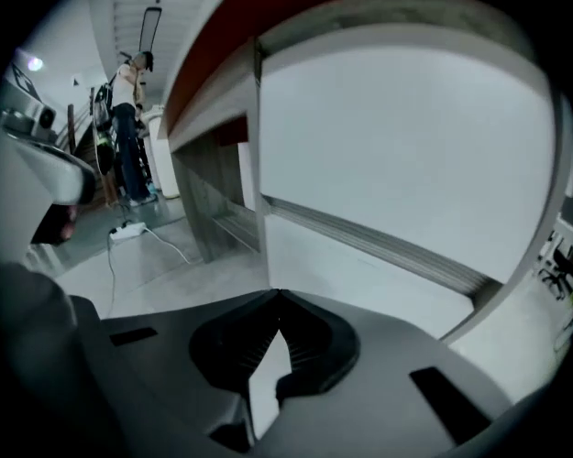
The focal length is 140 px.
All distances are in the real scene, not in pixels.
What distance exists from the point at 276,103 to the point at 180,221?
0.837 m

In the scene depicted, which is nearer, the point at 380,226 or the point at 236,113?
the point at 380,226

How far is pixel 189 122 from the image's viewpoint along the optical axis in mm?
195

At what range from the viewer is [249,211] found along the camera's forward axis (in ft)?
2.142

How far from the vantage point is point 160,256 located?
2.064 feet

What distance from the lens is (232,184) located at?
2.380 ft

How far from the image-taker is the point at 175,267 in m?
0.712

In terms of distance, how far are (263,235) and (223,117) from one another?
0.148 m

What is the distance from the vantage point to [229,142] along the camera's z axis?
1.785 ft

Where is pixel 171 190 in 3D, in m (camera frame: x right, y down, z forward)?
(-1.069, -0.357, 1.034)

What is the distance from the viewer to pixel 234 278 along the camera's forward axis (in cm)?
70.5

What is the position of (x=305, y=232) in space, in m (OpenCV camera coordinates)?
(0.017, 0.003, 0.120)

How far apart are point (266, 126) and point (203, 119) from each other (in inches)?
5.91

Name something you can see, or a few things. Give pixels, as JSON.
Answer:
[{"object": "grey groove", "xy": [377, 245]}]

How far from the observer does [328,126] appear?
6.4cm

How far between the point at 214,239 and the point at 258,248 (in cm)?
42.9

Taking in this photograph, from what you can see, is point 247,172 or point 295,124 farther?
point 247,172

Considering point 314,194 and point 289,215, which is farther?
point 289,215
